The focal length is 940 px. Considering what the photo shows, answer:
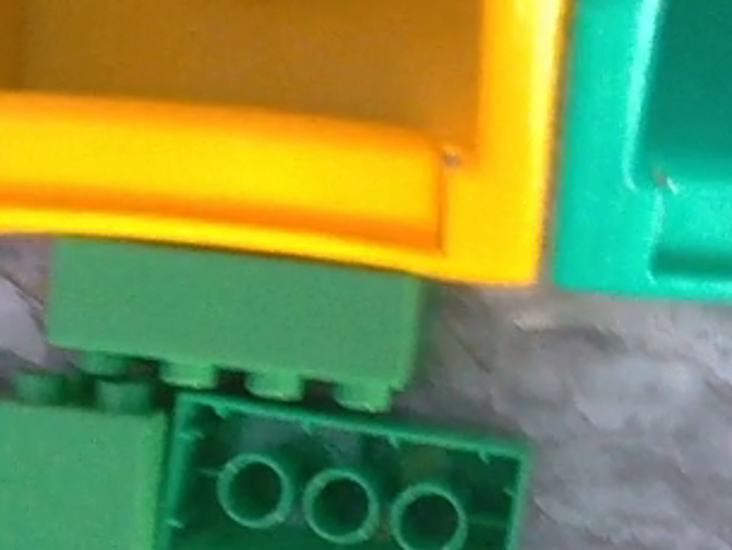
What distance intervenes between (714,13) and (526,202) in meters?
0.07

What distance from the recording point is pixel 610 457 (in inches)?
7.02

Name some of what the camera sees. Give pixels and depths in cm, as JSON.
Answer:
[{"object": "yellow-orange bin", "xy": [178, 171], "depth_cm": 15.4}]

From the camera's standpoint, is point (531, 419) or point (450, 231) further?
point (531, 419)

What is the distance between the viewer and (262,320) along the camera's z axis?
161 millimetres

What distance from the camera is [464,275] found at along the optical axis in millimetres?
151

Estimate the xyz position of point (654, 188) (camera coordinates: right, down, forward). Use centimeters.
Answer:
(4.1, -1.2, 13.1)

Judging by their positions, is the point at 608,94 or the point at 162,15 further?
the point at 162,15

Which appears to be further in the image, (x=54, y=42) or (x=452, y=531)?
(x=54, y=42)

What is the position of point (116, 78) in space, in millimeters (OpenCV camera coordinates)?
(-49, -39, 196)

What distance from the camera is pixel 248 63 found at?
19.1 centimetres

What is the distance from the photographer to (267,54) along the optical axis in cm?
19.0

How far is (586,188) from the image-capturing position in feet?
0.43

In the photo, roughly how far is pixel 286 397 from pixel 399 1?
8.0 centimetres

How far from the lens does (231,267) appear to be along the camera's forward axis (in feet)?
0.53

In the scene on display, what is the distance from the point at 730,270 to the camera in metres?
0.14

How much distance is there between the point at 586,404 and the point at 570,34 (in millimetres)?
87

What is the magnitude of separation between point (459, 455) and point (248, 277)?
4.9 centimetres
